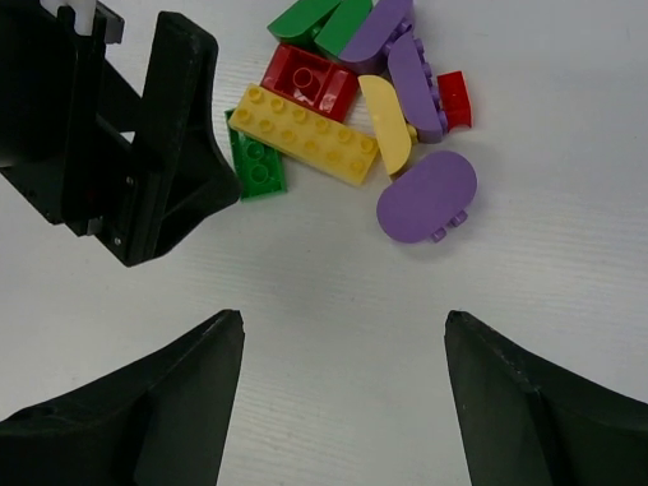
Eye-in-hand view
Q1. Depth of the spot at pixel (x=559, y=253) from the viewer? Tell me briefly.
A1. The distance from the camera to the spot at pixel (x=559, y=253) is 0.300 meters.

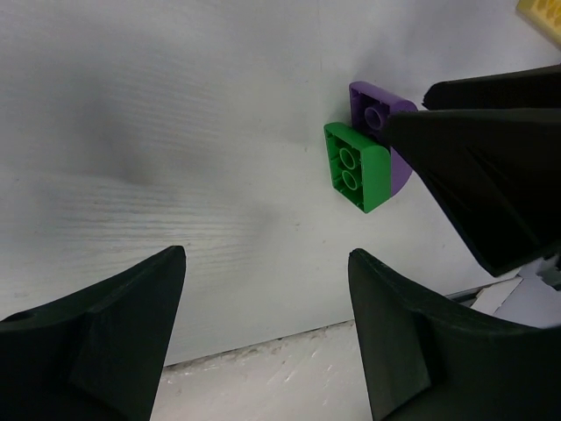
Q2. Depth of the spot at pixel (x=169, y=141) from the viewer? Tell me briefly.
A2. The distance from the camera to the spot at pixel (x=169, y=141) is 0.147 meters.

